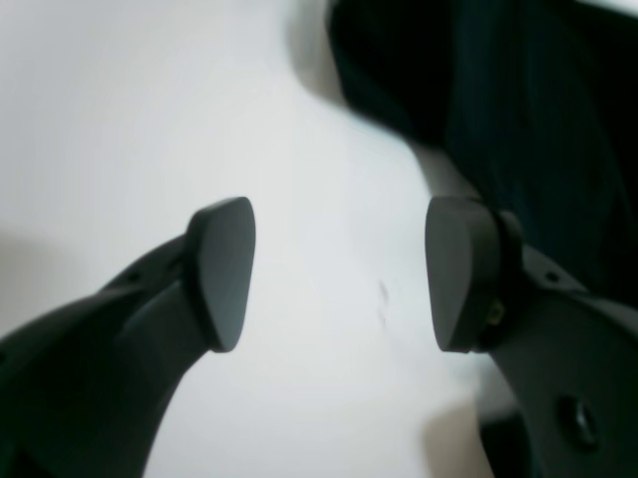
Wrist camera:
Out of the spot at (374,38) and the spot at (545,318), closest to the camera is the spot at (545,318).
Out of the spot at (14,27) and the spot at (586,459), closest to the camera is the spot at (586,459).
The spot at (111,50) is at a depth of 24 cm.
From where the picture was taken, the spot at (281,206) is about 24 cm away.
Judging by eye, the spot at (480,33) is 26 cm from the camera.
